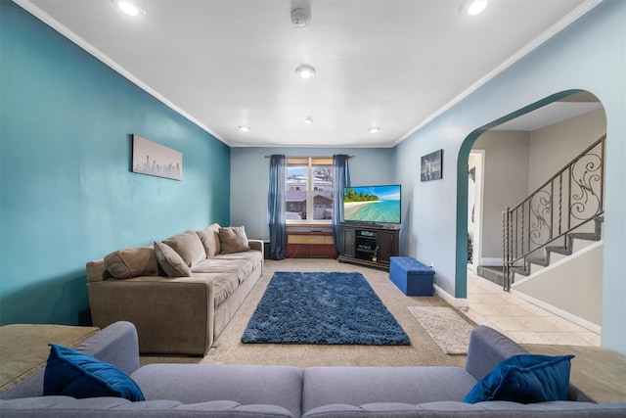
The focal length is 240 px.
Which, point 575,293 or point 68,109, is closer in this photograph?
point 68,109

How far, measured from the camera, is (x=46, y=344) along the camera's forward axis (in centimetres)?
117

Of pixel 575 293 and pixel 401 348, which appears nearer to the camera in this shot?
pixel 401 348

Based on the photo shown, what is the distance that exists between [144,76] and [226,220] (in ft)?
10.8

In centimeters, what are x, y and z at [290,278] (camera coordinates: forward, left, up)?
(387, 36, -113)

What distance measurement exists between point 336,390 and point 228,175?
5004 mm

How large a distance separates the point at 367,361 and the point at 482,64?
2.78m

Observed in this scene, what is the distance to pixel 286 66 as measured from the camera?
7.16 feet

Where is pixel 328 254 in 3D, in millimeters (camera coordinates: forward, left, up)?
(5312, -339, -1006)

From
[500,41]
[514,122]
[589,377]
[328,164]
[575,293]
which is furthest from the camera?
[328,164]

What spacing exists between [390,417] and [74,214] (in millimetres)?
2520

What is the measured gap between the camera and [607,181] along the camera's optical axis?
1.40 metres

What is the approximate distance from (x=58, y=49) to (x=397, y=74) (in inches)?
110

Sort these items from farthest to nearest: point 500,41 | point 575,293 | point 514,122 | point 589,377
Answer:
1. point 514,122
2. point 575,293
3. point 500,41
4. point 589,377

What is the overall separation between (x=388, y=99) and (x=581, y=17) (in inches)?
62.6

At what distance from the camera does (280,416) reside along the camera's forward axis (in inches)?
23.6

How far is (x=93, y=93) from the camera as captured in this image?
6.72 feet

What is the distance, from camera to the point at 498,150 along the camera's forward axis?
440 cm

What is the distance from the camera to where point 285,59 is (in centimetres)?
208

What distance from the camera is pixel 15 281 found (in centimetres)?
155

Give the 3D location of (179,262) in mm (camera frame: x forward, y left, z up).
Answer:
(2154, 1211, -488)

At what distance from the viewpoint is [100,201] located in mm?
2117

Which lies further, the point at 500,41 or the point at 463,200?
the point at 463,200
